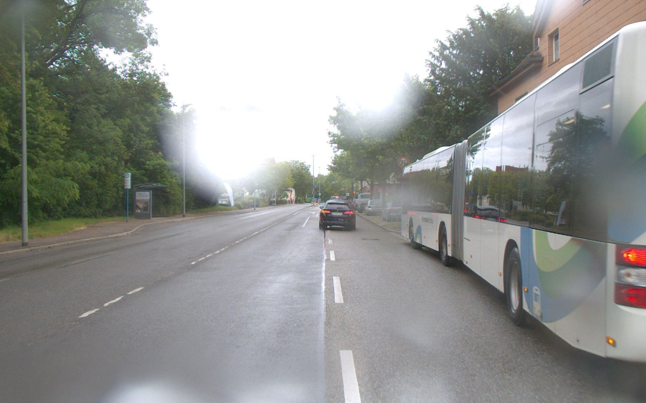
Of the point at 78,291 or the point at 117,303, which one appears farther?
the point at 78,291

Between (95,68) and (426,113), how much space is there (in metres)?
21.8

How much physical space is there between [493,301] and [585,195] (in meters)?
4.71

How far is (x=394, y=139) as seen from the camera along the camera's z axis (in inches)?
1386

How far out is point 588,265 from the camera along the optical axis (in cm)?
479

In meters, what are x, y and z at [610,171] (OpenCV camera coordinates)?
(1.99, -0.20, 3.93)

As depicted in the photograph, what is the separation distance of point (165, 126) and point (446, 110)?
36.4 meters

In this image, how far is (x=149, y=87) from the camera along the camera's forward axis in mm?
41195

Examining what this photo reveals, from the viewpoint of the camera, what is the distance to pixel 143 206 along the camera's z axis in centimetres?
4882

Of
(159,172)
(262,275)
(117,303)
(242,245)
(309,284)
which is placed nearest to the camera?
(117,303)

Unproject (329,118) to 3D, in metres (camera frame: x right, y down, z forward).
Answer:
(0.57, -6.33, 45.62)

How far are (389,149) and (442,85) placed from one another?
27.8 feet

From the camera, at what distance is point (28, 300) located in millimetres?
8223

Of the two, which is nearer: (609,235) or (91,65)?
(609,235)

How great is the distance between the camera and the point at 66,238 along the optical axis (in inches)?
877

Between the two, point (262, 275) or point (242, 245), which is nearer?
point (262, 275)

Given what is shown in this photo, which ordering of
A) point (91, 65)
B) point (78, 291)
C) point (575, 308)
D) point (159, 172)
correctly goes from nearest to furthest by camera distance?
1. point (575, 308)
2. point (78, 291)
3. point (91, 65)
4. point (159, 172)

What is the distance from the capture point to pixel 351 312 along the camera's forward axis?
7545mm

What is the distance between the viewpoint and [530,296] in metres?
6.54

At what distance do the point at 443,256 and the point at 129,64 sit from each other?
33995 millimetres

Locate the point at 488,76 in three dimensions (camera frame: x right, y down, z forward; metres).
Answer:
(8.20, -5.91, 28.14)

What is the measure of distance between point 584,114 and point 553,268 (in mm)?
1980

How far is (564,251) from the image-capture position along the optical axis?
5.27 meters
